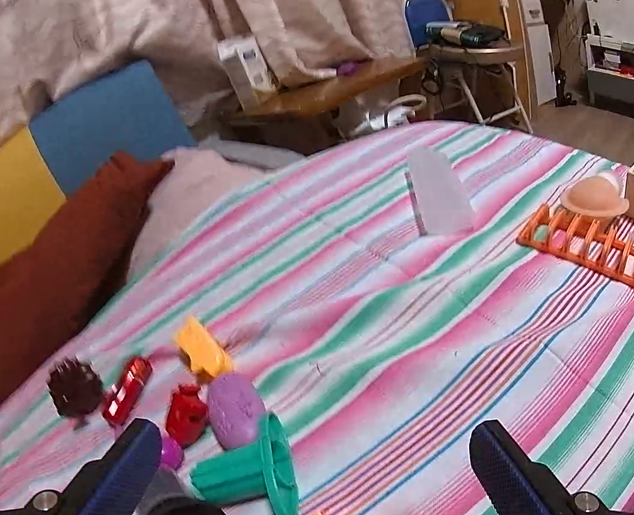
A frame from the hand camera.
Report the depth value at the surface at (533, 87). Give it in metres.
About 1.595 m from the camera.

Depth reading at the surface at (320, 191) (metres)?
Somewhere near 0.498 m.

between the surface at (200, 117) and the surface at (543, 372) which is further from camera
The surface at (200, 117) is further.

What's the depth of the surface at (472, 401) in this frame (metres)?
0.204 m or so.

